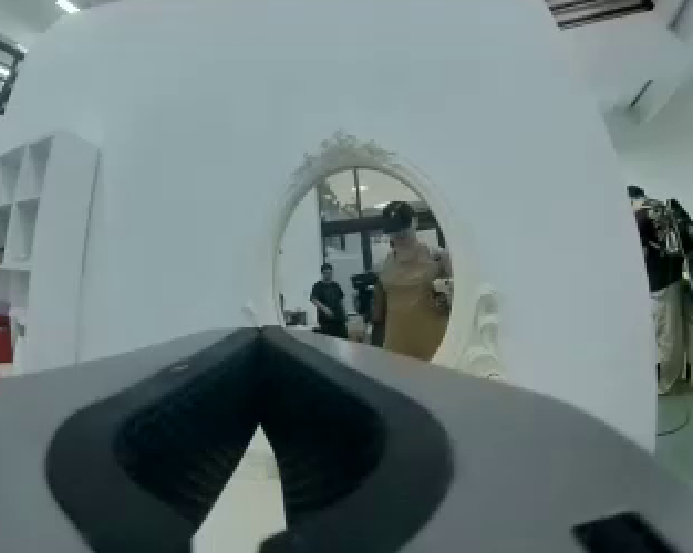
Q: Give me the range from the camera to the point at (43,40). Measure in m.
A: 1.755 m
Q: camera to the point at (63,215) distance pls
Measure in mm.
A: 1106 mm
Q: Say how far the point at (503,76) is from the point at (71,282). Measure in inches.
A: 69.1 in
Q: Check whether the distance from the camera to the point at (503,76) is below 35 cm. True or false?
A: false
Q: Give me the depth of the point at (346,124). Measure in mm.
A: 897 mm
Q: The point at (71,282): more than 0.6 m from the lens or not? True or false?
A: true
